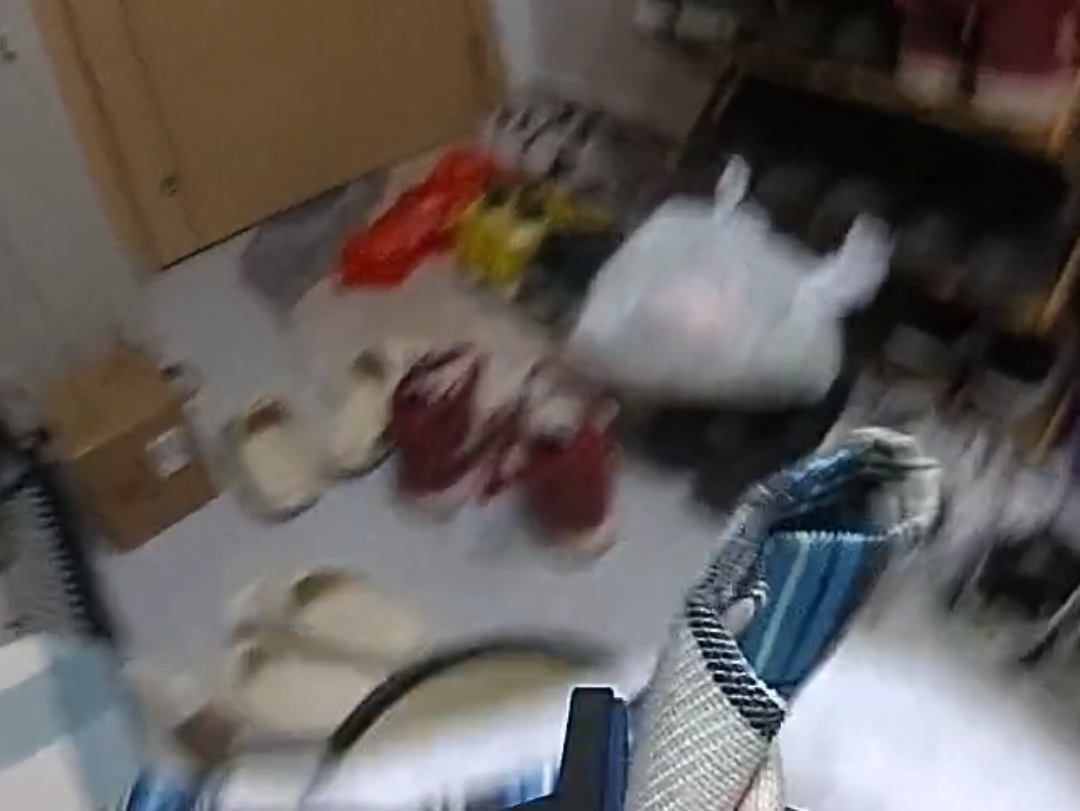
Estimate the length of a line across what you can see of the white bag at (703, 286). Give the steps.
Actual size ≈ 27.2 cm
Edge pixels: (619, 250), (842, 347)
Apparent size = √((842 − 619)² + (347 − 250)²) = 243 px
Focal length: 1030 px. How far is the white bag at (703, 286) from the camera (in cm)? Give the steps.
Depth = focal length × actual size ÷ apparent size = 1030 × 27.2 ÷ 243 = 115.3 cm
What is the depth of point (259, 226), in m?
1.975
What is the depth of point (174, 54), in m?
1.693
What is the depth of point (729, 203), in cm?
117.5
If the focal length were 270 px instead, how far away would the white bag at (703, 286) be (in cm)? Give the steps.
Depth = focal length × actual size ÷ apparent size = 270 × 27.2 ÷ 243 = 30.2 cm
